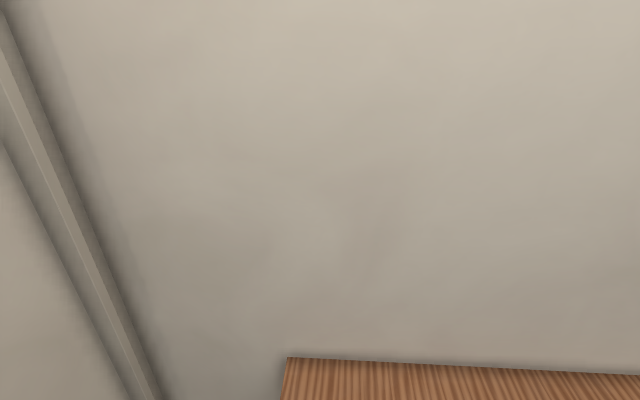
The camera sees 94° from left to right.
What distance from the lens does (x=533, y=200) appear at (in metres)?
0.494

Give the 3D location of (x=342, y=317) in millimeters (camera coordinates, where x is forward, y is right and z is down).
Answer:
(643, 49, 254)

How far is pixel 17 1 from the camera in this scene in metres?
0.408

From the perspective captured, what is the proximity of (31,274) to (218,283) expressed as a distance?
291 mm

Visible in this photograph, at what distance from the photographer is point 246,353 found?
717mm

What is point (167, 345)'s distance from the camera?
0.722m

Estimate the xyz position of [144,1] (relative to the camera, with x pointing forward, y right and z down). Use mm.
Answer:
(399, -235, -266)

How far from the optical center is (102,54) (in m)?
0.432

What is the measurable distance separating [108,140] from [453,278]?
0.664m

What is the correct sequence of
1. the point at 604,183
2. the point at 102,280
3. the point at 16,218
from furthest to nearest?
the point at 102,280
the point at 604,183
the point at 16,218

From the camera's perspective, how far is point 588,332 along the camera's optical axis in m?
0.619

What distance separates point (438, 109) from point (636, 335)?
0.658 m

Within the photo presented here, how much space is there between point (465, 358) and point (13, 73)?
3.214 ft

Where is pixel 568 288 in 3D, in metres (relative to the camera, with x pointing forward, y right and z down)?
(0.571, 0.477, 0.170)

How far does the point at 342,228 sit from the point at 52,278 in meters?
0.496

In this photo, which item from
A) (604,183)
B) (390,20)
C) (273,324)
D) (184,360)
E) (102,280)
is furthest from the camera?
(184,360)

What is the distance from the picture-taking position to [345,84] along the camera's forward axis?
43.0cm

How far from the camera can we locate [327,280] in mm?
599

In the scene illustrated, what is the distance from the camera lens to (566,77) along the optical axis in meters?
0.409

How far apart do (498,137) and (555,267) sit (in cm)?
29.3

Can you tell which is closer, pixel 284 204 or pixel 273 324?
pixel 284 204

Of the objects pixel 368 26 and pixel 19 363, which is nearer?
pixel 368 26

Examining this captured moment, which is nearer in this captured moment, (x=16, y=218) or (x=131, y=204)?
(x=16, y=218)
